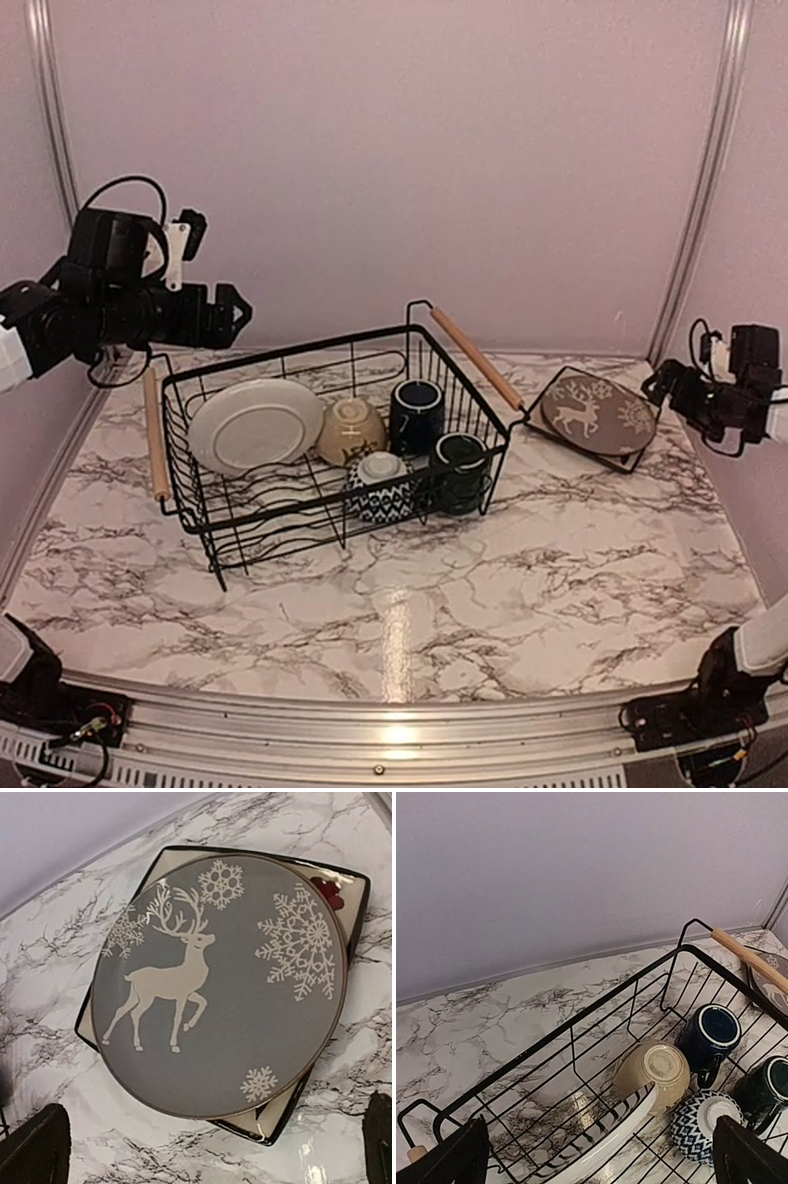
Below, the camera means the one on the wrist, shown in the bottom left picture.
What distance along the pointing axis separates the jaws from the reindeer plate at (219,995)? Use millimetres.
155 mm
Please check if the fingers are aligned to the reindeer plate at (219,995) within 40 mm.
No
Fingertips to the square plate at (345,895), what's the distance? Use millimetres.
205 mm
